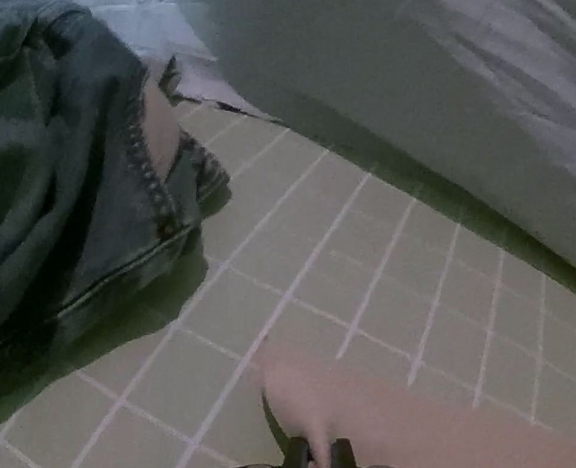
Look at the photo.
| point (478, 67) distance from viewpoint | 0.247 m |
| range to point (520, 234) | 0.326 m |
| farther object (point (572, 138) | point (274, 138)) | point (274, 138) |
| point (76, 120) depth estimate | 0.171 m |
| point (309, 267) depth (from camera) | 0.254 m |
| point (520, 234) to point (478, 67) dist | 0.147 m |
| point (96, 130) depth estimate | 0.179 m |
